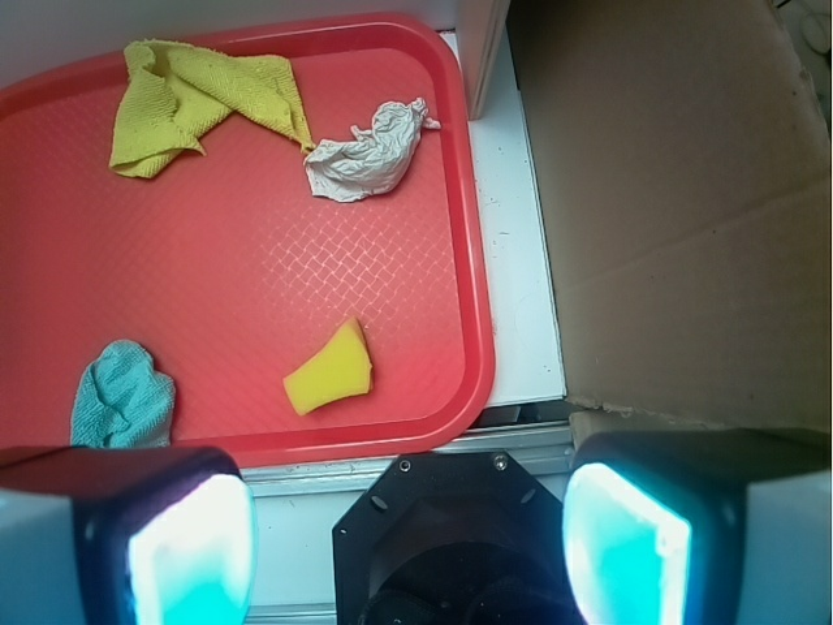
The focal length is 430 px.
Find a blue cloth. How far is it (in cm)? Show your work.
Pixel: (122, 409)
Opposite edges: (78, 390), (174, 401)
Span in the image = sqrt((174 - 78)**2 + (401 - 390)**2) = 97 px
Actual span ~ 6.6 cm
Distance = focal length * actual span / span in the image = 430 * 6.6 / 97 = 29.3 cm
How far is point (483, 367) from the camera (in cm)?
28.0
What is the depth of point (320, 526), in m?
0.29
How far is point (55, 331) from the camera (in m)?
0.30
